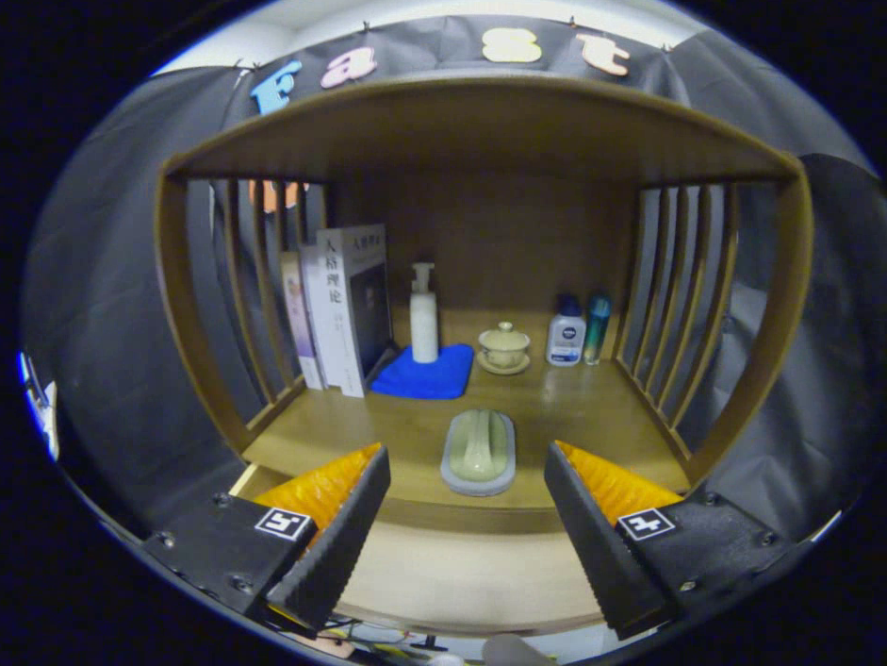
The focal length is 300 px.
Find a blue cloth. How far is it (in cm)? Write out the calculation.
Location: (408, 379)
Endpoints: (382, 371), (469, 371)
Apparent size = 469 - 382 = 87 px
Actual size ~ 13.5 cm
Distance = focal length * actual size / apparent size = 300 * 13.5 / 87 = 46.6 cm
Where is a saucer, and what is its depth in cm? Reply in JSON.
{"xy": [513, 370], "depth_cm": 47.9}
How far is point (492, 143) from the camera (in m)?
0.25
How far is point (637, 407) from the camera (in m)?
0.38
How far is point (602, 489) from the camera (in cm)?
9.4
